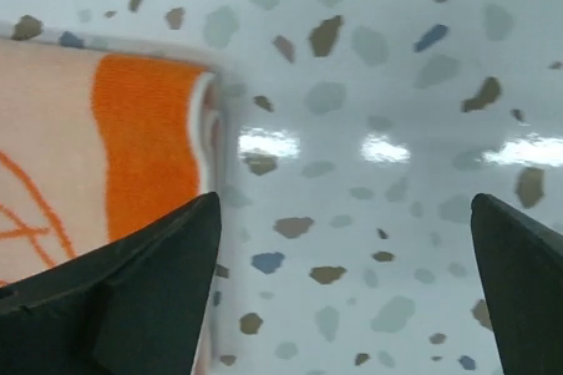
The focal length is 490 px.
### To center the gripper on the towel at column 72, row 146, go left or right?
Left

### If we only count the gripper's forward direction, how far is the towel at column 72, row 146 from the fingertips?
6.6 cm

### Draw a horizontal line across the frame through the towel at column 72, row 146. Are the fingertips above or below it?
Below

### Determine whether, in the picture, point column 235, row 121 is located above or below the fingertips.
Above

